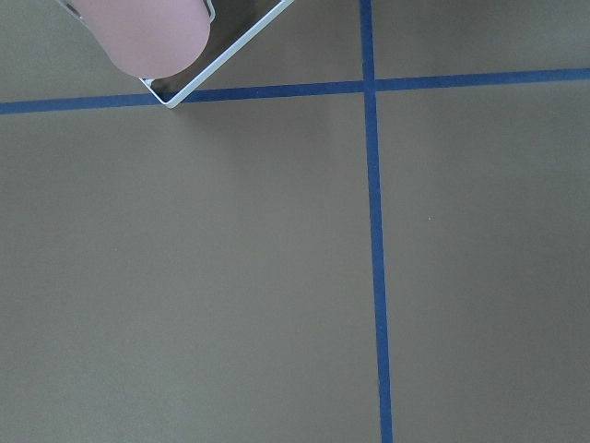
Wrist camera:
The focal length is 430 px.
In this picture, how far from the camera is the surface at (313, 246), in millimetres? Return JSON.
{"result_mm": 369}
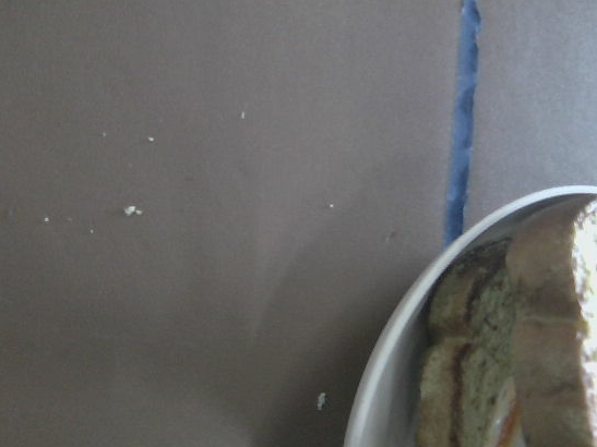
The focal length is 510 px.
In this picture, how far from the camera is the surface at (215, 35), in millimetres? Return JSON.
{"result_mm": 177}
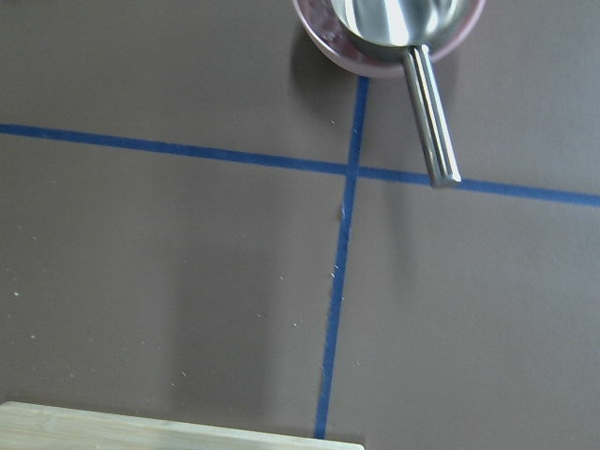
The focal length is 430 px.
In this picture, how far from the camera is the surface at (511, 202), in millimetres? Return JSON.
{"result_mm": 387}
